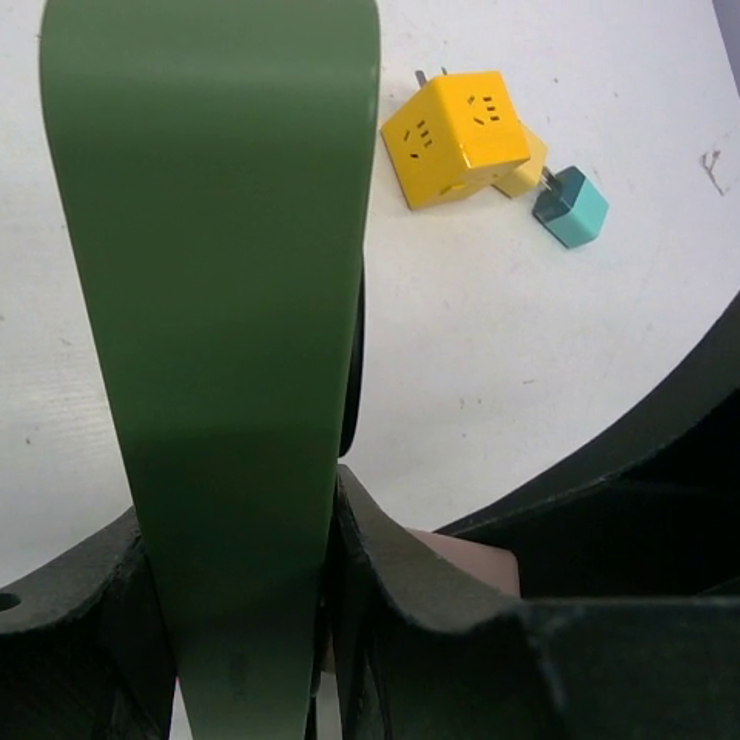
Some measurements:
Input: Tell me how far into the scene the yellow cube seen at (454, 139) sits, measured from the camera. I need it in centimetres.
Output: That's 34.5 cm.
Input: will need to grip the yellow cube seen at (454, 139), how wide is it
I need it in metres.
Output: Around 0.078 m across.
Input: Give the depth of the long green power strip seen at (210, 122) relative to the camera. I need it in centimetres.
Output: The long green power strip seen at (210, 122) sits about 5.2 cm away.
